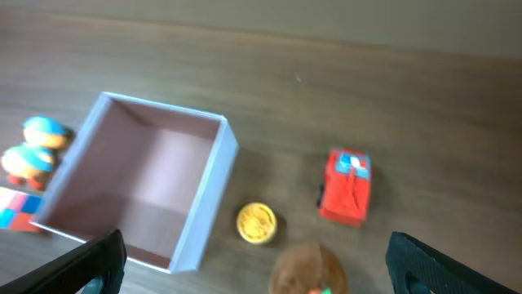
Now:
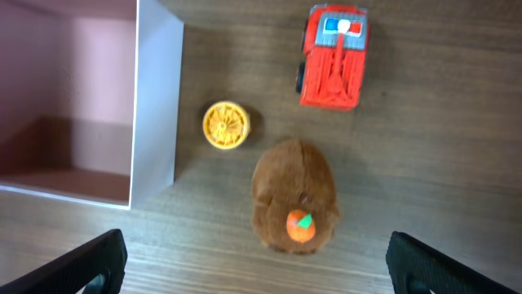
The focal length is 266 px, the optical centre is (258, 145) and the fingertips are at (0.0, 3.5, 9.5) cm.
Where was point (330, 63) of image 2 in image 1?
[345, 185]
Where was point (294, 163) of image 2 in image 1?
[315, 256]
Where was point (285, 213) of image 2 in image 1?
[306, 291]
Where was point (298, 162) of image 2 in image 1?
[318, 256]
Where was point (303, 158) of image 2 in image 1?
[321, 254]
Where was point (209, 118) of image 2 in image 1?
[244, 214]
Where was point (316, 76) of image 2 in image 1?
[334, 192]
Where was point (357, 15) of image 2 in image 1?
[363, 156]
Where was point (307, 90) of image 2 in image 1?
[327, 202]
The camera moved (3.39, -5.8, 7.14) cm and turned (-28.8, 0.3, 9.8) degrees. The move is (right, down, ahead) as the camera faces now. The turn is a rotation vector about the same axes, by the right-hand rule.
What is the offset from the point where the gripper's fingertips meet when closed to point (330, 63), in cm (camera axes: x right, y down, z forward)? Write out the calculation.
Match in image 1: (345, 185)
Lens distortion: small
Without the rotation = (345, 185) rotated by (28.8, -0.3, -9.8) degrees = (343, 31)
Shift in y = 31 − 63 = -32 px
Pixels from centre = 31 − 145 = -114 px
Depth = (focal length × move down − pixels from centre × move ahead) ÷ shift = (266 × (-5.8) − (-114) × 7.14) ÷ (-32) = (-1542.8 − (-813.96)) ÷ (-32) = -728.84 ÷ (-32) = 22.8 cm
Right of the camera = (x − centre x) × depth ÷ focal length = (330 − 258) × 22.8 ÷ 266 = 6.2 cm
Down from the camera = (y − centre y) × depth ÷ focal length = (63 − 145) × 22.8 ÷ 266 = -7.0 cm
From the fingertips = (right, down, depth) − fingertips = (6.2, -7.0, 22.8) − (0.0, 3.5, 9.5) = (6.2, -10.5, 13.3) cm
Between the fingers? no
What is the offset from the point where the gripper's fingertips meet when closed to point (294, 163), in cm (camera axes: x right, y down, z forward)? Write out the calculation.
Match in image 1: (315, 256)
Lens distortion: small
Without the rotation = (315, 256) rotated by (28.8, -0.3, -9.8) degrees = (316, 107)
Shift in y = 107 − 163 = -56 px
Pixels from centre = 107 − 145 = -38 px
Depth = (focal length × move down − pixels from centre × move ahead) ÷ shift = (266 × (-5.8) − (-38) × 7.14) ÷ (-56) = (-1542.8 − (-271.32)) ÷ (-56) = -1271.48 ÷ (-56) = 22.7 cm
Right of the camera = (x − centre x) × depth ÷ focal length = (294 − 258) × 22.7 ÷ 266 = 3.1 cm
Down from the camera = (y − centre y) × depth ÷ focal length = (163 − 145) × 22.7 ÷ 266 = 1.5 cm
From the fingertips = (right, down, depth) − fingertips = (3.1, 1.5, 22.7) − (0.0, 3.5, 9.5) = (3.1, -2.0, 13.2) cm
Between the fingers? no
